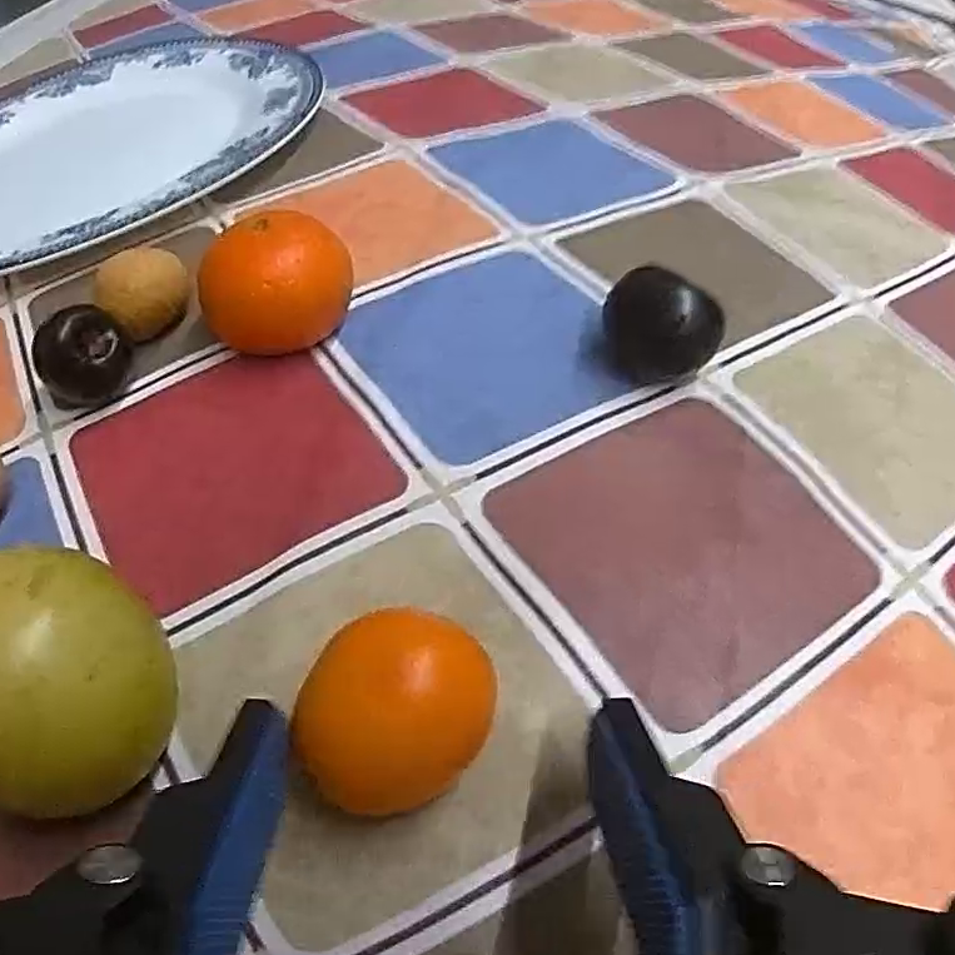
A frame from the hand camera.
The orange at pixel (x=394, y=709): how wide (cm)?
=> about 2.9 cm
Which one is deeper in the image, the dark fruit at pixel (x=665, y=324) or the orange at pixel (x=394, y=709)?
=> the dark fruit
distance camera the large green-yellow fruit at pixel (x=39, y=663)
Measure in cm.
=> about 10.3 cm
